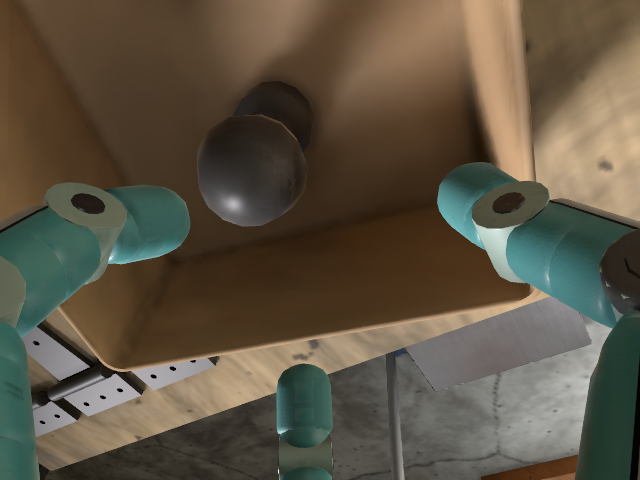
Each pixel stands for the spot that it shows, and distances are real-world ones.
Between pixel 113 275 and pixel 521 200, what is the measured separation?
9.10 inches

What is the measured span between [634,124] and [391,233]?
14.3cm

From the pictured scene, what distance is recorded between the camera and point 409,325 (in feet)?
1.133

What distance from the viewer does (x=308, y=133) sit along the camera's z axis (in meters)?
0.248

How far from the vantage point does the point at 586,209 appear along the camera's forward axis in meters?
0.086

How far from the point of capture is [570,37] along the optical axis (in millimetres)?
230

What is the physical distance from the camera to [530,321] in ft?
4.510

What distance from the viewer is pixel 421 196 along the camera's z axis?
281 millimetres

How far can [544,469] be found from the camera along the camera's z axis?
6.107ft

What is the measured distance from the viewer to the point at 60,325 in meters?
0.376

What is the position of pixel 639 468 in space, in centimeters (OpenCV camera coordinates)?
(3.4, 2.4, 5.0)

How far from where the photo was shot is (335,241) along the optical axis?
0.923 feet

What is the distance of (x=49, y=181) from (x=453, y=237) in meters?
0.209

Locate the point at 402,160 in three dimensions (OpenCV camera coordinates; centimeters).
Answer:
(4.8, -4.6, 26.9)

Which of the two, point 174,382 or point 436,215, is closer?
point 436,215

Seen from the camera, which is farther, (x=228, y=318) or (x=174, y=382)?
(x=174, y=382)

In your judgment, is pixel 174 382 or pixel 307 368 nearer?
pixel 307 368

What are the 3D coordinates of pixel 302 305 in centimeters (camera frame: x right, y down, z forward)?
(-0.9, 3.4, 24.0)

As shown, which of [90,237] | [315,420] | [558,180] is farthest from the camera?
[558,180]

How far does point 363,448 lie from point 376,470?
0.169 meters

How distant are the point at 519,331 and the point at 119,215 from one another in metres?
1.479

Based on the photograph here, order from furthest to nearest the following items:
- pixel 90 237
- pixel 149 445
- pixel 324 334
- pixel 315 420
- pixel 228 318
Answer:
pixel 149 445
pixel 228 318
pixel 324 334
pixel 315 420
pixel 90 237

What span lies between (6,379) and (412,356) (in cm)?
151.8
